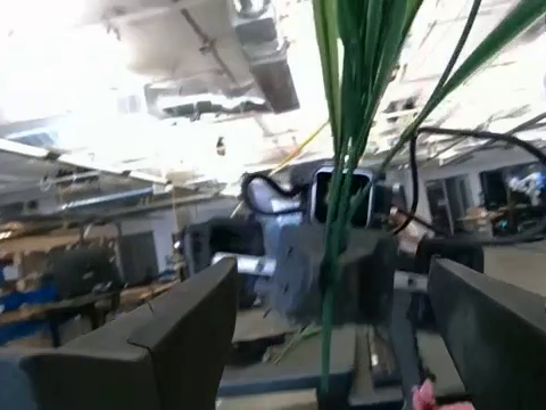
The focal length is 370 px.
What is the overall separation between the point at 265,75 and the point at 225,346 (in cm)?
322.7

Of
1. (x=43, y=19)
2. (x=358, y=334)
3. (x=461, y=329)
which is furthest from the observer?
(x=43, y=19)

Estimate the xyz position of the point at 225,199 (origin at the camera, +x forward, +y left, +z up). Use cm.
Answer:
(588.7, 72.6, 7.9)

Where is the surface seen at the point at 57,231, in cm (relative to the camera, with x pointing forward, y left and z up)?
(519.4, 289.9, -36.3)

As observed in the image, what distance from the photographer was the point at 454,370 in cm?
90.7

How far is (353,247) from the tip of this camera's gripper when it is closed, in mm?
113

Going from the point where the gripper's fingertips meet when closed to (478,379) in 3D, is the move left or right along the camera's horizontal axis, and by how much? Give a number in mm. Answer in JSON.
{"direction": "right", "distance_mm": 27}

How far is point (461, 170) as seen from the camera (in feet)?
16.791

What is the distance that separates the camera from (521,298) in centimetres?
7.3

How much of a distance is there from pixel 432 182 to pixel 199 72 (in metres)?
3.571

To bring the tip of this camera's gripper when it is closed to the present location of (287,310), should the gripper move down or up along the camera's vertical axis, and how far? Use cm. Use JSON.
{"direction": "down", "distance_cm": 4.0}

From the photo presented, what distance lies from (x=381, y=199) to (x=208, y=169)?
18.536 ft

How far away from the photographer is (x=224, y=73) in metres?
3.568

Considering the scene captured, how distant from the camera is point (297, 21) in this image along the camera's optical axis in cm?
263.3

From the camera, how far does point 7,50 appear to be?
9.425 feet

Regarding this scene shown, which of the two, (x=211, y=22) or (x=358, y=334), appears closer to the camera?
(x=358, y=334)

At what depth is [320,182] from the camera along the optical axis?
0.306m

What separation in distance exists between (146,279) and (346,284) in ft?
17.943

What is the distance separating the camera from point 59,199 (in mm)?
5307

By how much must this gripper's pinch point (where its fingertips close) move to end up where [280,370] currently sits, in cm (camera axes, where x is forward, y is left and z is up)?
(84.8, -0.2, -41.2)

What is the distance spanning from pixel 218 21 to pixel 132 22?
24.15 inches

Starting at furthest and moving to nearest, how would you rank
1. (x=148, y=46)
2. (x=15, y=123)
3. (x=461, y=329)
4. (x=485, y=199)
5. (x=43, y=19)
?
1. (x=485, y=199)
2. (x=15, y=123)
3. (x=148, y=46)
4. (x=43, y=19)
5. (x=461, y=329)

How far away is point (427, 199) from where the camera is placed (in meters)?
5.227

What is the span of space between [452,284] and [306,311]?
4.77 inches

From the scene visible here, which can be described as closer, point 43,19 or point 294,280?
point 294,280

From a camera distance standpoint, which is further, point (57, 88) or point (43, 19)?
point (57, 88)

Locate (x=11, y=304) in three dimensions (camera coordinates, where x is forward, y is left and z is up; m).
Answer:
(4.584, 3.085, -1.184)
